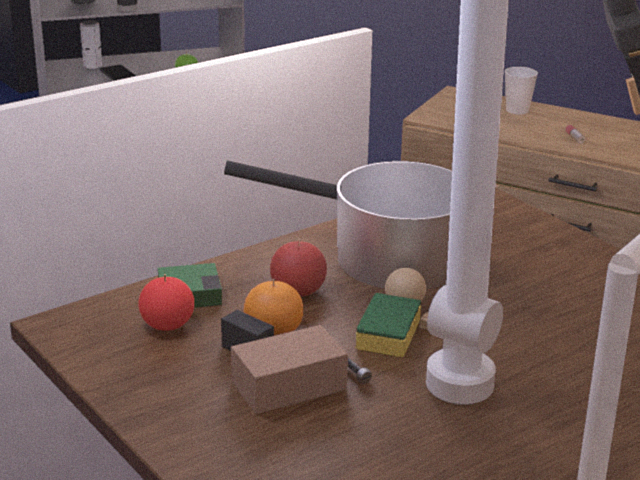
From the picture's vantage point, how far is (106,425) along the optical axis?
4.565 feet

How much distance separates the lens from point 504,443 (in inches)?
53.72

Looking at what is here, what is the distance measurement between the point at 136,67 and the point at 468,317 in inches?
89.27

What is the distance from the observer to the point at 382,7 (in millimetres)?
5625

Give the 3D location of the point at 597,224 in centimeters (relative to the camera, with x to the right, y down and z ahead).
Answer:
(65.0, -3.6, 275.2)

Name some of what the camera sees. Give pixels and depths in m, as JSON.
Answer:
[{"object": "sponge", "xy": [388, 325], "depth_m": 1.531}, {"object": "bolt", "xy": [360, 372], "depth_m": 1.461}]

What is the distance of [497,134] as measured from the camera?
1288mm

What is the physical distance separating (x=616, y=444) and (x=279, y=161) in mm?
976

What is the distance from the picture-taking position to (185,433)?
4.504 feet

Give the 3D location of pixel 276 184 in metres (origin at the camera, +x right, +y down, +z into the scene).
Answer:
(-0.064, -0.081, 1.717)

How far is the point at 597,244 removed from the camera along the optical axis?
1815 millimetres

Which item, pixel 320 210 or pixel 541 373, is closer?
pixel 541 373

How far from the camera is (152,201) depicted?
2022 mm

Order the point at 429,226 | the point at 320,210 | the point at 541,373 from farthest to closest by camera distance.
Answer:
the point at 320,210 > the point at 429,226 > the point at 541,373

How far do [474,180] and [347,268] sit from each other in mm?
448

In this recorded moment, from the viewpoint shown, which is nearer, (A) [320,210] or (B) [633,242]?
(B) [633,242]

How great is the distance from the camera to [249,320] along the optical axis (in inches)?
59.62

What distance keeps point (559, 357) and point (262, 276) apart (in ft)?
1.463
